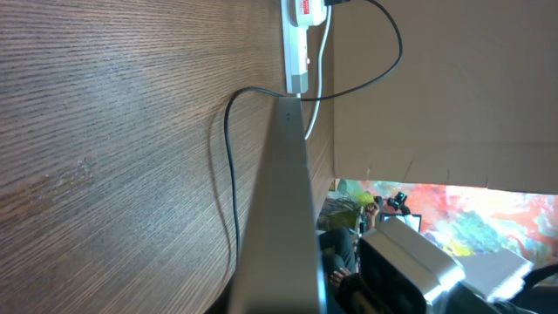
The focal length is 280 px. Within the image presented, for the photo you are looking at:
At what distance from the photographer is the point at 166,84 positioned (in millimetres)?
209

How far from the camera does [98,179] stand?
0.163 metres

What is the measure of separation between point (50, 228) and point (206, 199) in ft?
0.436

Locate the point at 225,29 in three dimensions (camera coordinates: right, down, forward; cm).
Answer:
(-5.3, -12.7, 27.7)

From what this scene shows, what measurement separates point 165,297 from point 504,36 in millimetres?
842

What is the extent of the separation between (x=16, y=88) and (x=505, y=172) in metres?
0.976

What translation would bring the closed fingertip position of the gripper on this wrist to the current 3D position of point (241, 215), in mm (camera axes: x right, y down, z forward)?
(-44, 34, 237)

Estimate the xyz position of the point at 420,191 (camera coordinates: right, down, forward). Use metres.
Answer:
(1.225, 0.291, 2.443)

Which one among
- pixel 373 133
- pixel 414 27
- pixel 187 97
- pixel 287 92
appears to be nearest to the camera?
pixel 187 97

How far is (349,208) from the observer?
2.760m

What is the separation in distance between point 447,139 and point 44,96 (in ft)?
2.847

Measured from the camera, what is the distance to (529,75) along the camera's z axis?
65.9 centimetres

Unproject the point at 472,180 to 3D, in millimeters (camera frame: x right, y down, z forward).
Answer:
(554, 64, 806)

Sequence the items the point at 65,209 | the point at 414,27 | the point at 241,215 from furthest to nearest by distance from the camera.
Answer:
the point at 414,27
the point at 241,215
the point at 65,209

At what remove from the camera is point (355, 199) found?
2.779 meters

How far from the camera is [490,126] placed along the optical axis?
28.64 inches

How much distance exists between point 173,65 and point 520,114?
0.832 meters

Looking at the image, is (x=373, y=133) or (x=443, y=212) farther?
(x=443, y=212)

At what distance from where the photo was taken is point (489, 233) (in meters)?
2.316

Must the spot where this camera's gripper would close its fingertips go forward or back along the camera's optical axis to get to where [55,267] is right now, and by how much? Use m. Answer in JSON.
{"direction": "forward", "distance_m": 0.049}

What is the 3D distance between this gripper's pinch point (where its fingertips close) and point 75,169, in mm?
125

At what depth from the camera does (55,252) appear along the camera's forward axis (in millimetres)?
144

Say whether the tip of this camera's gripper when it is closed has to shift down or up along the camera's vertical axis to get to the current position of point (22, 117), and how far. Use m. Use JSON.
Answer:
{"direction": "up", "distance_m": 0.052}

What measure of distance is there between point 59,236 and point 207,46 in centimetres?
18.4

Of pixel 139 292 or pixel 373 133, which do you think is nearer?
pixel 139 292

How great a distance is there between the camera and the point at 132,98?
0.597 ft

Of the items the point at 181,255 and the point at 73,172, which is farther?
the point at 181,255
